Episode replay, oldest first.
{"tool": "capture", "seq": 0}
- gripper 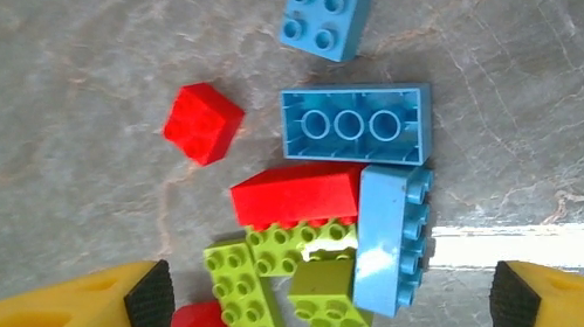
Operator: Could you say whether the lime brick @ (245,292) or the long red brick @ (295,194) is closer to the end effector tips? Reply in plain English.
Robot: The hand is nearer to either the lime brick @ (245,292) or the long red brick @ (295,194), and that one is the long red brick.
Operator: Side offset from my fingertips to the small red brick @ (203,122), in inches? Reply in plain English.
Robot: The left-right offset of the small red brick @ (203,122) with respect to the end effector is 2.6 inches left.
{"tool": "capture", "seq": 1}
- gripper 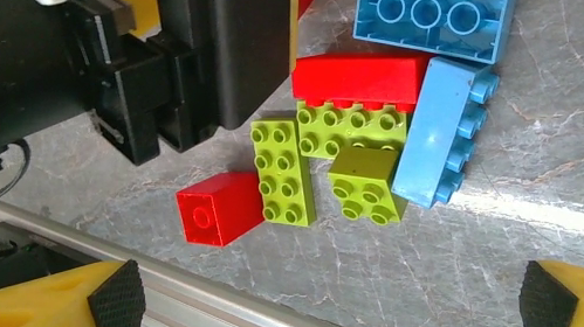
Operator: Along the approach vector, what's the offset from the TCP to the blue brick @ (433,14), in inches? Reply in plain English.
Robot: Along where the gripper points, the separation between its tips and the blue brick @ (433,14) is 4.9 inches.
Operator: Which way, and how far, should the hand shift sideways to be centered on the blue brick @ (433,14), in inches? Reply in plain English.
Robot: Laterally, the blue brick @ (433,14) lies away from the gripper tips by 1.7 inches right.
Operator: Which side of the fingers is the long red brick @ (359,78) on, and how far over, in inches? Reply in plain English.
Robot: The lateral offset of the long red brick @ (359,78) from the gripper fingertips is 0.5 inches right.
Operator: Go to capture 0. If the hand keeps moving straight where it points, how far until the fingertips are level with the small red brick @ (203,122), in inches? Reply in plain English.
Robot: In the gripper's forward direction, the gap from the tips to the small red brick @ (203,122) measures 5.5 inches.
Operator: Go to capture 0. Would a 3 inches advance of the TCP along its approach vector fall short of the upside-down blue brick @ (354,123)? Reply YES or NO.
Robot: YES
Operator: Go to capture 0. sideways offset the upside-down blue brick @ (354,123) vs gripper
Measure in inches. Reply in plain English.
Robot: Centering the tool tip on the upside-down blue brick @ (354,123) calls for a sideways translation of 0.4 inches right.
